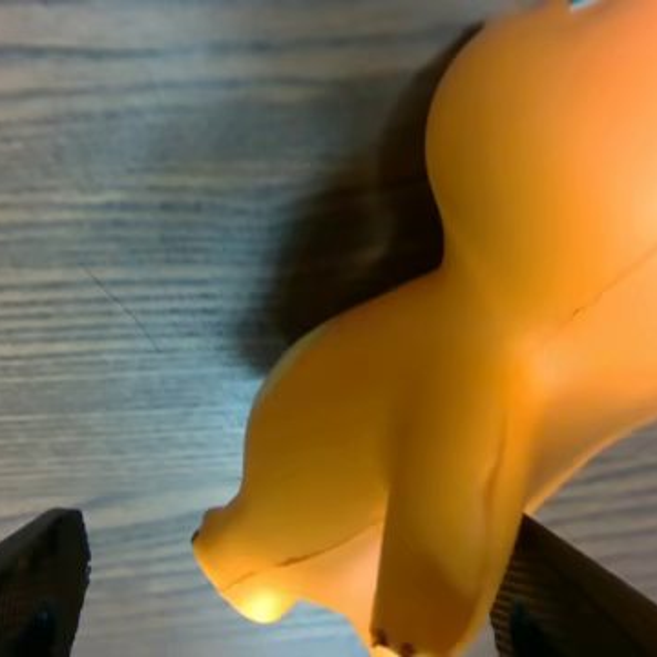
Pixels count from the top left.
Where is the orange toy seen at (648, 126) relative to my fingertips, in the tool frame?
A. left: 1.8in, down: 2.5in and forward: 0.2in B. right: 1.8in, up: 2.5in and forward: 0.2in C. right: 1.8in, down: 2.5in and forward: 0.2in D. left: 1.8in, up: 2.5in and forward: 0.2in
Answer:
B
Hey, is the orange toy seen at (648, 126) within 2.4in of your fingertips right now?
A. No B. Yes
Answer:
A
